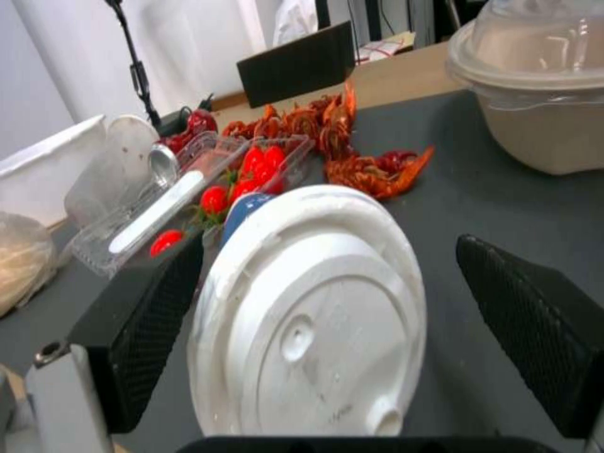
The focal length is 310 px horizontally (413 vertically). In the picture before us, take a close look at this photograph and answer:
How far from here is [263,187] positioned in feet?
0.968

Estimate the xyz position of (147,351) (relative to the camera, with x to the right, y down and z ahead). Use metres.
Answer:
(-0.041, 0.024, 0.081)

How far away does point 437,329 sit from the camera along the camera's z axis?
0.536 feet

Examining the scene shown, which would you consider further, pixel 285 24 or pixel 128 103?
pixel 128 103

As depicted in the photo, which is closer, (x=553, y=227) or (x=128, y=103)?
(x=553, y=227)

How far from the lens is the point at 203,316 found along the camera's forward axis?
9.8 centimetres

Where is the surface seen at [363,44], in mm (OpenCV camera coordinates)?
(247, -568, 1244)

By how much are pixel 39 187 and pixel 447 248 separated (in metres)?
0.623

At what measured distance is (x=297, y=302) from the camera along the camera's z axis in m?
0.094

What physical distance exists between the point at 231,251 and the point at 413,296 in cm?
6.7

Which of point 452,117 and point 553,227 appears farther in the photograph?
point 452,117

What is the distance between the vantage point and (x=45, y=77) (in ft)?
3.471

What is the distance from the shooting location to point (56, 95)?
108.2 centimetres

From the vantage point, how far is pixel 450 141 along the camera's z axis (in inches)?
11.76

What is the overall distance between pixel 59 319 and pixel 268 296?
12.65 inches

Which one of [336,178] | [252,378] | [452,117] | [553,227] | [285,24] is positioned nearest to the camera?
[252,378]

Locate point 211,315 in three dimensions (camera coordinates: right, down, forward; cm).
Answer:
(-2.9, 2.0, 9.6)

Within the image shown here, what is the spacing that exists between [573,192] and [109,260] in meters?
0.395

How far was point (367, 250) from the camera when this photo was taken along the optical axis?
4.06 inches

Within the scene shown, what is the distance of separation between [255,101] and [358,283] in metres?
0.635

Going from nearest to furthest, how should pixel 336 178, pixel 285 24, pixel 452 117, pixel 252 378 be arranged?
1. pixel 252 378
2. pixel 336 178
3. pixel 452 117
4. pixel 285 24

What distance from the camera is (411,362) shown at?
0.382 ft

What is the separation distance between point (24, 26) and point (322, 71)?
1087 mm
